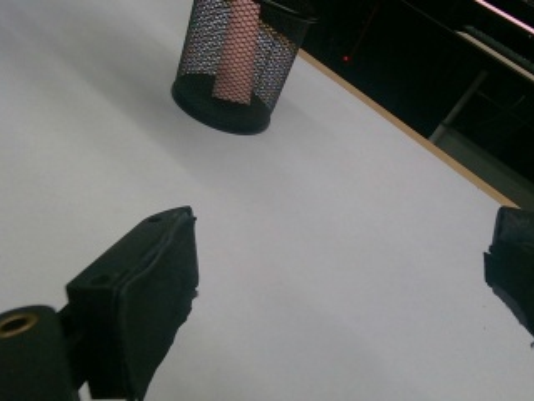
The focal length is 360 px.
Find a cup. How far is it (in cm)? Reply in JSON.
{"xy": [239, 64], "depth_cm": 25.1}
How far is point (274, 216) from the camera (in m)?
0.230
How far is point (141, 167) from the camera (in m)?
0.210
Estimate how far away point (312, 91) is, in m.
0.426
